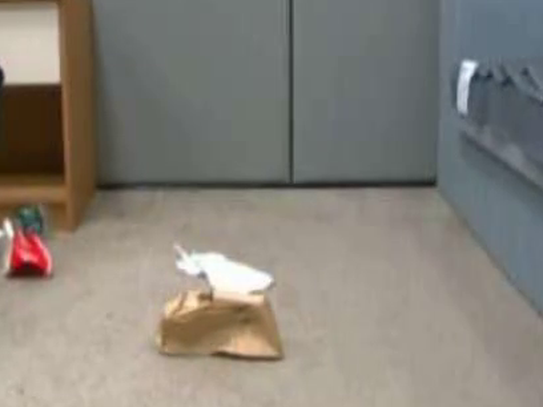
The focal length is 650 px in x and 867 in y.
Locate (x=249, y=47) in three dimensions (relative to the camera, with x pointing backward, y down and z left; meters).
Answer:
(-1.737, -0.318, 0.060)

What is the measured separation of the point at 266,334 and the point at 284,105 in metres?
0.81

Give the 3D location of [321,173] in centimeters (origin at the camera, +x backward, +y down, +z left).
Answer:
(-181.2, -6.5, -13.6)

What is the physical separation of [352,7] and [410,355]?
90.0 cm

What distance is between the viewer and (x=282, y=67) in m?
1.75

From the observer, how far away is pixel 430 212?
162.6 centimetres

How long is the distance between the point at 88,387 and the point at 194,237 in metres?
0.54

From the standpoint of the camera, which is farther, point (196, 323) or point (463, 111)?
point (463, 111)

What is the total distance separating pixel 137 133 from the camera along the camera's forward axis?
1.77m

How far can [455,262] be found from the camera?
1.34m

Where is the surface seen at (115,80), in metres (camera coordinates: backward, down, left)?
(-1.742, -0.253, 0.427)

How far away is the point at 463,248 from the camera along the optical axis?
1414 millimetres

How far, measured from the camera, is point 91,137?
5.502 ft

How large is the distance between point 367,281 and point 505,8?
0.65 meters

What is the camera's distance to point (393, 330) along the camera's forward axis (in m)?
1.09

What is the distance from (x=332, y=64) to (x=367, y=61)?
9.7 centimetres

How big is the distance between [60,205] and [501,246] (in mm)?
946

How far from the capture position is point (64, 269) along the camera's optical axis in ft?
4.22

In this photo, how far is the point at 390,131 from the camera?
1.79 metres
